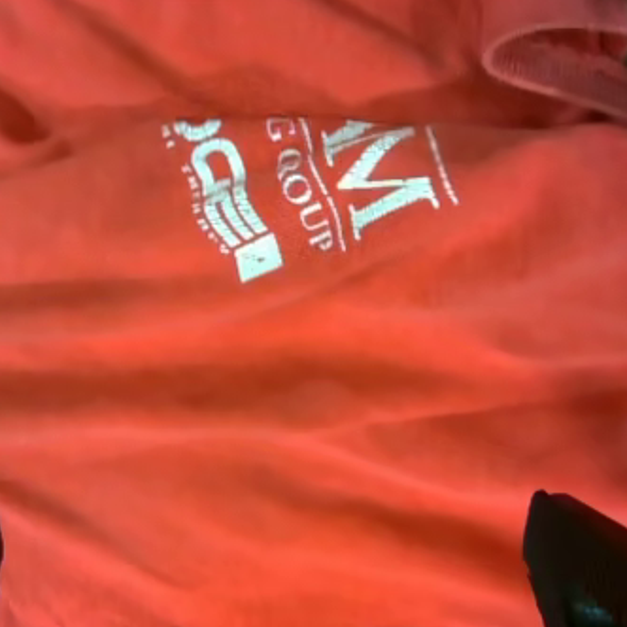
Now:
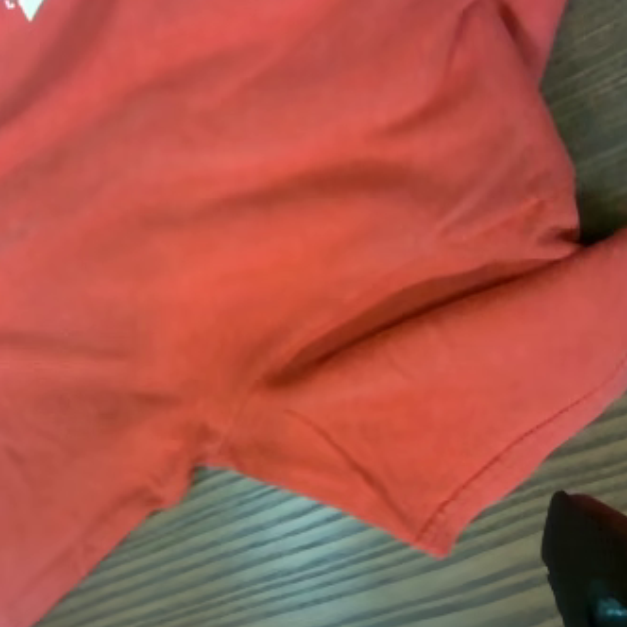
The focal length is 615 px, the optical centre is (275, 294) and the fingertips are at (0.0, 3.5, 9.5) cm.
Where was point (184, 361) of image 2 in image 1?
[240, 622]
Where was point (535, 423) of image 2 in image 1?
out of view
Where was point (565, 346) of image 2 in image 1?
out of view
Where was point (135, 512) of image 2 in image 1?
out of view
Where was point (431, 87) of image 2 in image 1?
out of view
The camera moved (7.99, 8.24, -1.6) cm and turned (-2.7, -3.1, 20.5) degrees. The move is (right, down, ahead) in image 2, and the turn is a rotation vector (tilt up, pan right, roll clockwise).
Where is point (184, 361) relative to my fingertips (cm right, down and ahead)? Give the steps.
Same point in image 1: (240, 622)
Lens distortion: small
Corrected for the turn = (240, 622) rotated by (2.7, 3.1, -20.5) degrees = (383, 573)
Parallax in y = 573 - 361 = 212 px
Pixels from centre = 573 - 294 = 279 px
Depth = (focal length · move down - pixels from centre · move ahead) / parallax = (615 · 8.24 - 279 · (-1.6)) / 212 = (5067.6 - (-446.4)) / 212 = 5514 / 212 = 26.0 cm
Right of the camera = (x - centre x) · depth / focal length = (184 - 275) · 26.0 / 615 = -3.8 cm
Down from the camera = (y - centre y) · depth / focal length = (361 - 294) · 26.0 / 615 = 2.8 cm
Offset = (right, down, depth) - fingertips = (-3.8, 2.8, 26.0) - (0.0, 3.5, 9.5) = (-3.8, -0.7, 16.5) cm
Between the fingers? no
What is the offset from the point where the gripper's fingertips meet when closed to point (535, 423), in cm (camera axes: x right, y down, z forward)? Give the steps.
Same point in image 1: out of view, so can't triangulate
Depth by eye ≈ 22.3 cm
Right of the camera = (x - centre x) · depth / focal length = (535 - 275) · 22.3 / 615 = 9.4 cm
Down from the camera = (y - centre y) · depth / focal length = (423 - 294) · 22.3 / 615 = 4.7 cm
Offset = (right, down, depth) - fingertips = (9.4, 4.7, 22.3) - (0.0, 3.5, 9.5) = (9.4, 1.2, 12.8) cm
Between the fingers? no
